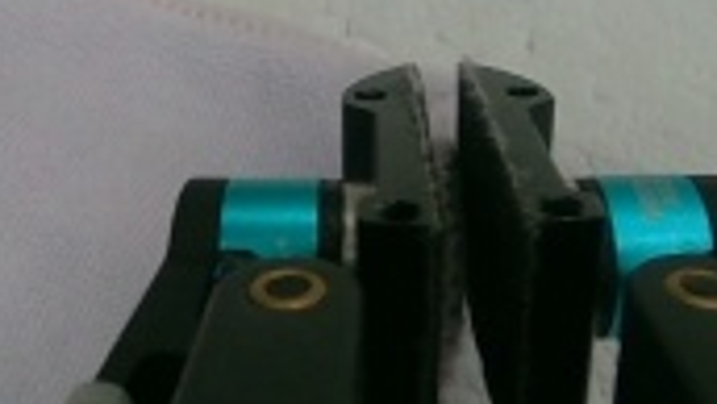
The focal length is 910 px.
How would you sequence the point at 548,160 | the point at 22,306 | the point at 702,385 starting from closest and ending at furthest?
the point at 702,385 → the point at 548,160 → the point at 22,306

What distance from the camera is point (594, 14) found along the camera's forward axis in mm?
136

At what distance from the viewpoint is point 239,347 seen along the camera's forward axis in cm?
6.5

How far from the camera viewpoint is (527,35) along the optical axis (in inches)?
5.32

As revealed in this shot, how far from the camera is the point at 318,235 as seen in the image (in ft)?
0.272

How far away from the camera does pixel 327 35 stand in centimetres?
13.7

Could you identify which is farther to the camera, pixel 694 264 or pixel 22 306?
pixel 22 306

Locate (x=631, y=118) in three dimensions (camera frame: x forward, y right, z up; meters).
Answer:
(0.130, 0.039, 0.012)

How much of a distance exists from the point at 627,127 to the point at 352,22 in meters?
0.044

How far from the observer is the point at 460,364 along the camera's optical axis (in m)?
0.100

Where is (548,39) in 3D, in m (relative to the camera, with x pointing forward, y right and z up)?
(0.135, 0.028, 0.025)

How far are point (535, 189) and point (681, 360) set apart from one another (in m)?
0.021

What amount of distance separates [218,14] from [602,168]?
0.062m

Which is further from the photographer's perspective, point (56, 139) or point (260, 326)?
point (56, 139)

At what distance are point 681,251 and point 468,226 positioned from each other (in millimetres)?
23

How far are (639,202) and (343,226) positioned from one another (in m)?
0.027

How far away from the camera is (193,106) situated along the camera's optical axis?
0.442 ft

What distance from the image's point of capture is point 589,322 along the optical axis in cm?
7.9

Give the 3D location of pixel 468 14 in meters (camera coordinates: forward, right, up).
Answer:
(0.137, 0.017, 0.029)

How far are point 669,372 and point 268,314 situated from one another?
2.9cm

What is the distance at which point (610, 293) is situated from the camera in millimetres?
81

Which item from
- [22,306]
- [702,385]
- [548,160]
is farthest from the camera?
[22,306]

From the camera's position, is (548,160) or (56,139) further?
(56,139)
